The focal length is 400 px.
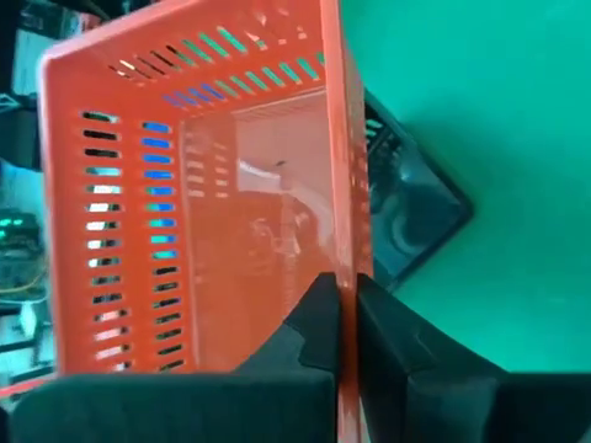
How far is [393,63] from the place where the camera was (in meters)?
0.27

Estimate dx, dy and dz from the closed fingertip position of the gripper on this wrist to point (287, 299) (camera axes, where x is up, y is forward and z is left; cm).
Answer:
(-1.4, 6.6, 1.8)

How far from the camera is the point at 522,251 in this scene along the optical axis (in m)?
0.21

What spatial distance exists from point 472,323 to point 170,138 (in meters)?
0.20

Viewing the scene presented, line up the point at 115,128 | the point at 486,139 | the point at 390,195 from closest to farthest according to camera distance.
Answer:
the point at 115,128
the point at 486,139
the point at 390,195

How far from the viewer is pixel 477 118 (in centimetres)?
22.9

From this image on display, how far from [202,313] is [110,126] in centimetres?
9.4

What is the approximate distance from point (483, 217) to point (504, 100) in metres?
0.07

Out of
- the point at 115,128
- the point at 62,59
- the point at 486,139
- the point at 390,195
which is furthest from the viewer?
the point at 390,195

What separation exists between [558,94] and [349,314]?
0.19 metres

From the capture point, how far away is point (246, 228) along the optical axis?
0.602 feet

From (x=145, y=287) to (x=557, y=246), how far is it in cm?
20.4

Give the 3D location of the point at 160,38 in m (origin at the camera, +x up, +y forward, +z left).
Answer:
(0.064, 0.142, 0.047)

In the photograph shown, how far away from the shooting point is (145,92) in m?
0.17

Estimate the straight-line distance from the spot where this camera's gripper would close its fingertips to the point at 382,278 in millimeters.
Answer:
167

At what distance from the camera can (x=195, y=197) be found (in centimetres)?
19.5

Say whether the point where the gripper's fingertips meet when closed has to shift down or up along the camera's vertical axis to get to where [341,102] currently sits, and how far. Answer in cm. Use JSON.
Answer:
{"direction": "up", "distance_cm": 4.9}

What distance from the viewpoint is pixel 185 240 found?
196mm

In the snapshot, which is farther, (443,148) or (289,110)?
(443,148)

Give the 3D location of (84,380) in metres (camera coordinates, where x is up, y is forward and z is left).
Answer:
(-0.014, 0.036, 0.019)

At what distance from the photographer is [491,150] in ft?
0.73

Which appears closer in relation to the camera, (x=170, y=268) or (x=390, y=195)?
(x=170, y=268)

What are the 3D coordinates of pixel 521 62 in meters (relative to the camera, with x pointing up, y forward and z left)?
(0.087, 0.211, -0.123)

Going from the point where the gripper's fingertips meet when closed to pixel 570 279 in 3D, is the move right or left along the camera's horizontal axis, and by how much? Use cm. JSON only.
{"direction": "right", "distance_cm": 12.5}

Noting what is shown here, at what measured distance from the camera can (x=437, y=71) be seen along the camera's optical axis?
0.808 feet

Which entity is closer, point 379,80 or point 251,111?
point 251,111

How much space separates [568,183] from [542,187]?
0.01 m
